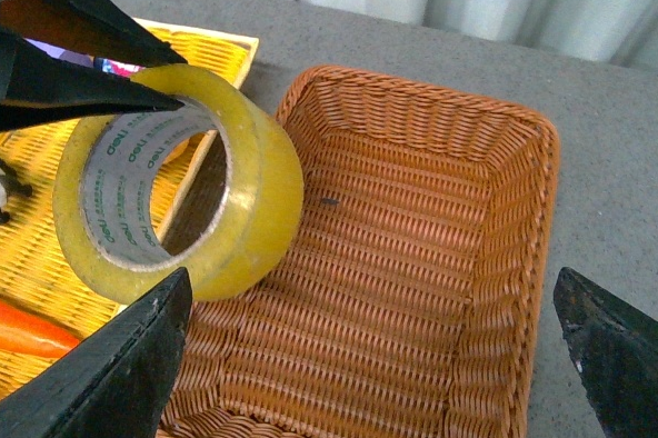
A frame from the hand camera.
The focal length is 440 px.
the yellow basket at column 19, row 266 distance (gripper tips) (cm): 42.1
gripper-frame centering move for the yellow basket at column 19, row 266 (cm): 29.0 left / 19.9 down
